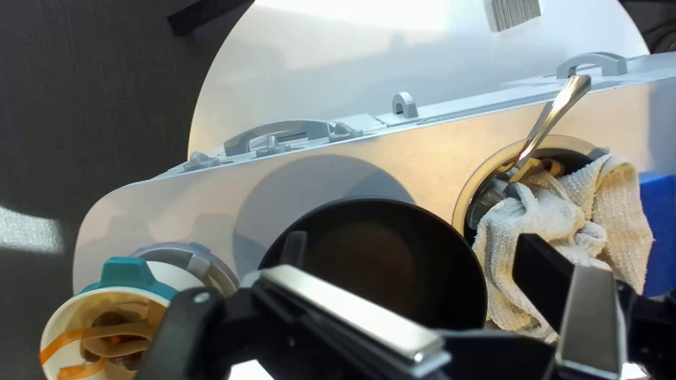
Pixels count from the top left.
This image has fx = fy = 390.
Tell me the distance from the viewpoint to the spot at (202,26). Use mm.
Its depth is about 1424 mm.
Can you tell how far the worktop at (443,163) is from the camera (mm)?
That's 346 mm.
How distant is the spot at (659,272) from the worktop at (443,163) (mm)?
Somewhere around 216 mm.
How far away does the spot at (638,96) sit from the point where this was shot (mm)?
334 mm, roughly.
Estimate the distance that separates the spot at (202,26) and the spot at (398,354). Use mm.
They're about 1581 mm apart.
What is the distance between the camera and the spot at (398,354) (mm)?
The depth is 74 mm.
